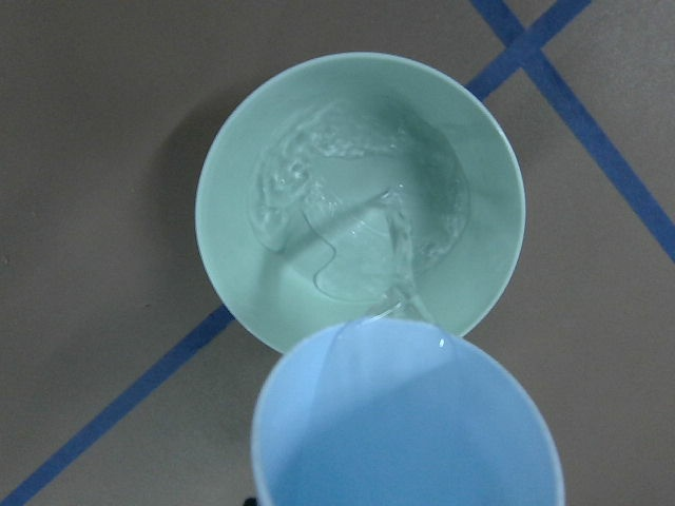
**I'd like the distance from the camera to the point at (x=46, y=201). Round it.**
I'd say 22 cm.

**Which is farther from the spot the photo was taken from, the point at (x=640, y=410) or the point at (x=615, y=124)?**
That's the point at (x=640, y=410).

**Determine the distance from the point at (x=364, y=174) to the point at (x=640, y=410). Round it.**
My estimate is 19 cm.

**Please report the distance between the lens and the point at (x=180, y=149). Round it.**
21 cm, roughly.

